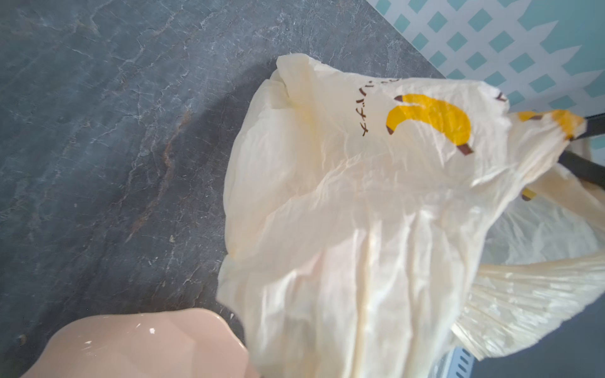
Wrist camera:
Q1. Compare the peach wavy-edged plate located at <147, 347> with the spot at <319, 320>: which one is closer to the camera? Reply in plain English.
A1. The spot at <319, 320> sits closer.

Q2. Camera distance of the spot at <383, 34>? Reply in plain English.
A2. The camera is 46.5 centimetres from the spot at <383, 34>.

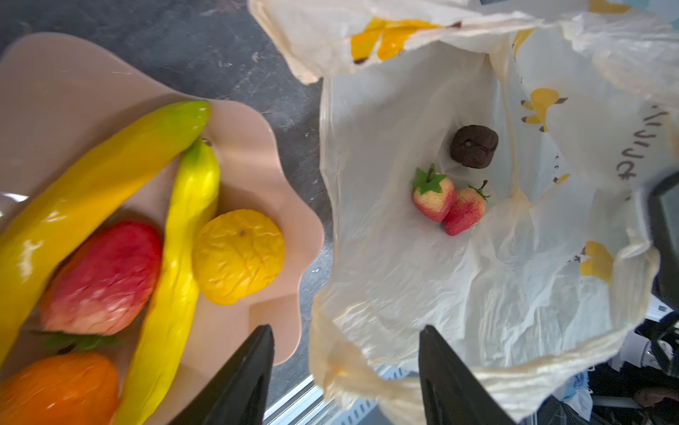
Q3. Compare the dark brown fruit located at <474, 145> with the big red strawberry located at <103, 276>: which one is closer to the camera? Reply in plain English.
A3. The big red strawberry sits closer.

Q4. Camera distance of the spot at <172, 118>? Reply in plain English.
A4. The camera is 15.0 centimetres from the spot at <172, 118>.

